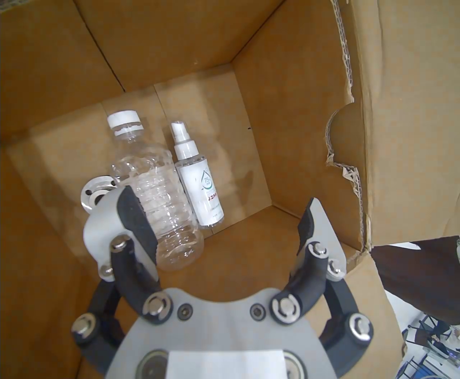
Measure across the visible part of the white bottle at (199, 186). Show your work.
Actual span: about 13.6 cm
Endpoints: (176, 121), (213, 226)
Span in pixels = sqrt((213 - 176)^2 + (226 - 121)^2) = 111 px
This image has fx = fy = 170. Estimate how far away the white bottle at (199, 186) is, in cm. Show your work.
Distance from the camera = focal length * actual span / span in pixels = 170 * 13.6 / 111 = 20.8 cm
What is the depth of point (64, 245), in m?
0.20
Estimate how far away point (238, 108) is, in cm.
24.3
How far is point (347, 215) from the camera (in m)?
0.16
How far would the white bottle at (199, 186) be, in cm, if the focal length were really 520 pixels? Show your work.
Distance from the camera = focal length * actual span / span in pixels = 520 * 13.6 / 111 = 63.7 cm
